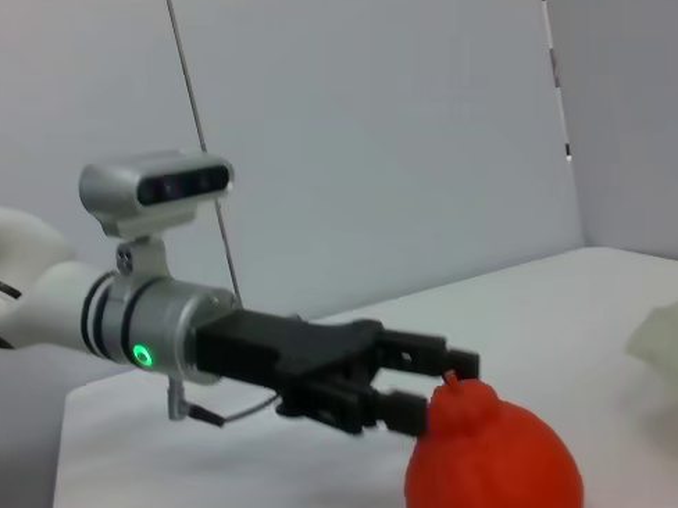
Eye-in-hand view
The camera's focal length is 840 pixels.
Report the depth value at the spot at pixel (607, 158). Measure in centimeters. Round it.
roughly 92 centimetres

Can you measure the spot at pixel (607, 158) to the orange seen at (496, 464)? Measure in centimeters. Round it.
roughly 60 centimetres

am i right that the spot at pixel (548, 500) is further from camera than the spot at pixel (404, 75)
no

The orange seen at (496, 464) closer than the spot at pixel (649, 301)?
yes

Depth estimate for the spot at pixel (502, 29), please. Measure in centimeters. Round it.
roughly 93 centimetres

How far into the scene is the spot at pixel (32, 492), counting from the camera? Measure in centimeters. Round it.
roughly 83 centimetres

I want to know how far the spot at pixel (530, 446) is from the camera. Measure in centimeters. Round it.
roughly 41 centimetres

